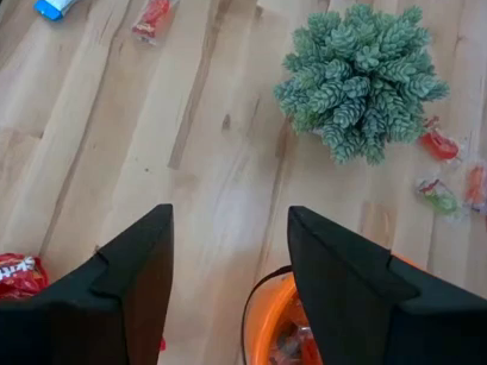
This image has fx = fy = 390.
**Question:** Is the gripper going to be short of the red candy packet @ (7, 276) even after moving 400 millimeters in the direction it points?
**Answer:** No.

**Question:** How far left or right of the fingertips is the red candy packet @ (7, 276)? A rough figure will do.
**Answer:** Left: 176 millimeters.

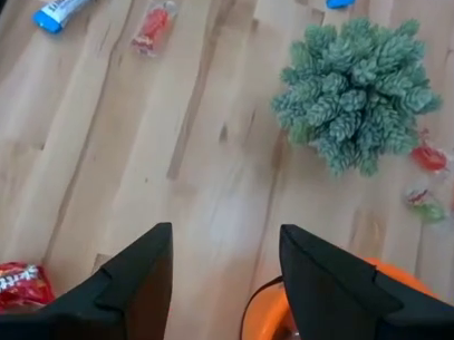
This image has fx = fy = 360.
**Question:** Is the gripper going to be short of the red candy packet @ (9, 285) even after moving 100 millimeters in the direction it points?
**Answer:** Yes.

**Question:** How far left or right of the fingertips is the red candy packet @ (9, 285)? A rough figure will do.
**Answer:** Left: 176 millimeters.

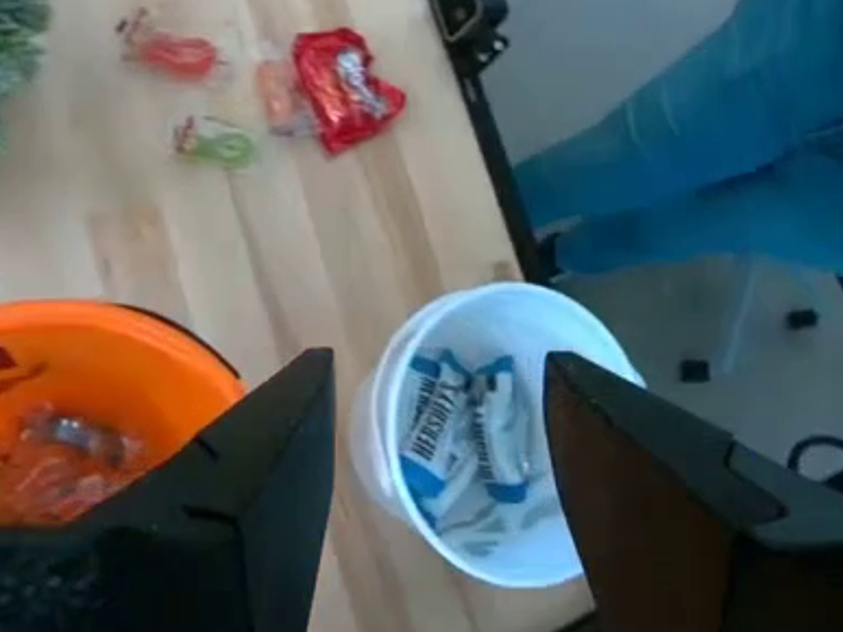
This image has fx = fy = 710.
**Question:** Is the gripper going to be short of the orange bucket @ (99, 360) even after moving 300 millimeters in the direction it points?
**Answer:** No.

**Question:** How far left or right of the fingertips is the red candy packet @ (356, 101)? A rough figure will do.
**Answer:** Left: 27 millimeters.

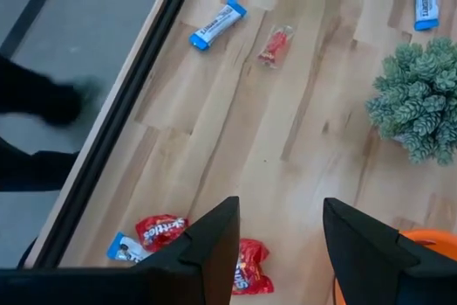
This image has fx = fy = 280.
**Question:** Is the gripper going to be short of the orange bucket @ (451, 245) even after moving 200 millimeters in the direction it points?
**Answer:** No.

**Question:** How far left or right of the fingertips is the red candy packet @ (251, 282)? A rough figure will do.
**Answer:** Left: 18 millimeters.

